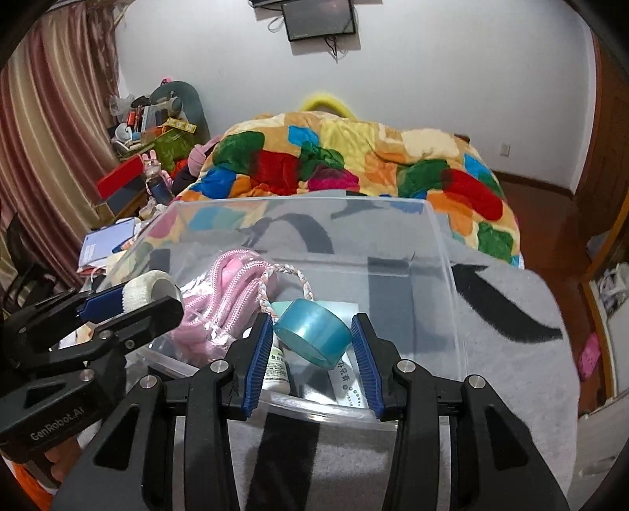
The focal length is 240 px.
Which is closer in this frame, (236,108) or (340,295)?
(340,295)

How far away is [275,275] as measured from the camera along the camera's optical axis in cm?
21.4

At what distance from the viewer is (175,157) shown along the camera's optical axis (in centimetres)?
133.7

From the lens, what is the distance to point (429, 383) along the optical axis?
6.6 centimetres

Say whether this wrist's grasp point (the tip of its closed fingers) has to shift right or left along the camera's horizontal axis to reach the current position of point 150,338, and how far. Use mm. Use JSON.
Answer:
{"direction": "left", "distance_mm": 80}

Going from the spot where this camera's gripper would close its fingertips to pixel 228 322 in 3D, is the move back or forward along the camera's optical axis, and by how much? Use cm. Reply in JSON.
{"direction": "forward", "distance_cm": 4.7}

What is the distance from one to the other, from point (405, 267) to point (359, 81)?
4.856ft

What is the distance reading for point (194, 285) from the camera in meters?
0.209

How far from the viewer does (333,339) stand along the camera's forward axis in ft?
0.351

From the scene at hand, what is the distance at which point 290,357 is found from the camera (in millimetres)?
169

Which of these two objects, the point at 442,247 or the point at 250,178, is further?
the point at 250,178

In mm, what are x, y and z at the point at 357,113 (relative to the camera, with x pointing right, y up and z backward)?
(314, 955, -1346)

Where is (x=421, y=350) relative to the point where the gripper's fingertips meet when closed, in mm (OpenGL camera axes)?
(82, -30, -29)

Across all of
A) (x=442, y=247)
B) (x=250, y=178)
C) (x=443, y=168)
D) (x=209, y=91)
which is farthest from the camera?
(x=209, y=91)

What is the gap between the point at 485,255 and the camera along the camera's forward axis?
25.2cm

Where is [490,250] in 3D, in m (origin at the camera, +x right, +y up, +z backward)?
(0.347, 0.020, -0.371)

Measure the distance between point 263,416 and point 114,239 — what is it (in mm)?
880

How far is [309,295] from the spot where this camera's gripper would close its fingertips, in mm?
59

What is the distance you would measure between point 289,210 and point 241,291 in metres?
0.081

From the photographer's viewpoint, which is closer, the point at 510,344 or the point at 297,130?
the point at 510,344

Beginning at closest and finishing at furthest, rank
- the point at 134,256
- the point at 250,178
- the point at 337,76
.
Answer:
the point at 134,256
the point at 250,178
the point at 337,76

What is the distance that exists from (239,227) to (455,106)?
1.652m

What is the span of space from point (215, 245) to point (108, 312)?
0.516 feet

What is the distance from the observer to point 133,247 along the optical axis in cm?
18.3

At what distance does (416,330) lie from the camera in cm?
17.3

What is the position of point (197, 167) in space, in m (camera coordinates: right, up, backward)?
(-0.441, 0.369, -0.838)

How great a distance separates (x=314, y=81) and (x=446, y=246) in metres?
1.471
